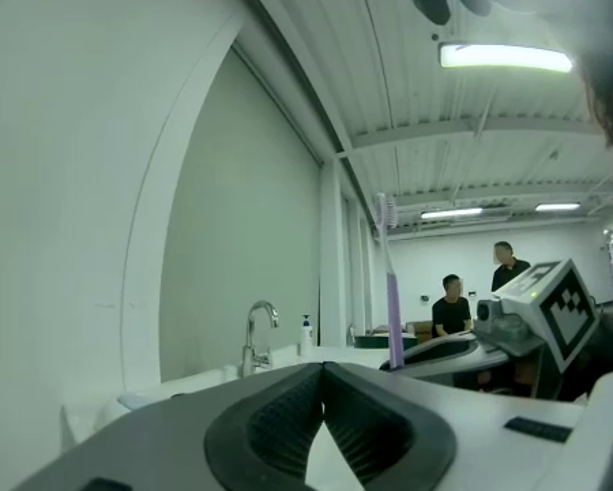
> What's the z-distance of the point at [308, 137] from the camera?
a) 1.84 metres
b) 3.25 metres
c) 10.23 metres
d) 5.77 metres
a
> The point at [194, 248] is how far from the camera?
a) 1.31 metres
b) 0.43 metres
c) 2.29 metres
d) 0.75 metres
d
> How far is the point at [338, 137] located from the point at [194, 248]?
a) 1.23 metres
b) 0.83 metres
c) 2.67 metres
d) 1.81 metres
d
> What's the distance from my viewpoint to the point at [185, 233]?
a) 2.80 metres
b) 0.72 metres
c) 5.52 metres
d) 1.42 metres
b
> What's the range from the camera to the point at [307, 254]?
a) 1.66 metres
b) 0.91 metres
a
